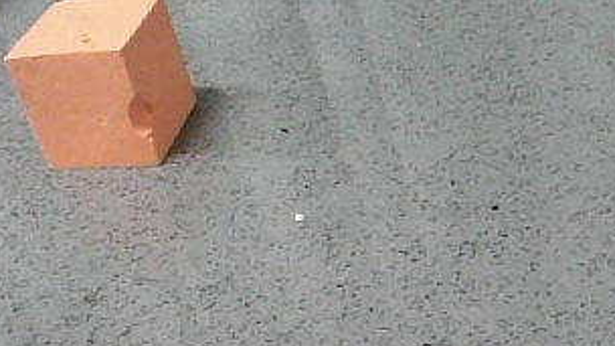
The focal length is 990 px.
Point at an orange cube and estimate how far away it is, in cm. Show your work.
Position in the image: (98, 67)
Edge pixels: (26, 108), (183, 58)
Size in pixels = sqrt((183 - 26)**2 + (108 - 58)**2) = 165 px
True size ~ 8.0 cm
Depth = focal length * true size / size in pixels = 990 * 8.0 / 165 = 48.0 cm
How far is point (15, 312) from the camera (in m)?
0.408
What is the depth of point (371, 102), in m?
0.488
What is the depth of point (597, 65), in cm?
47.6
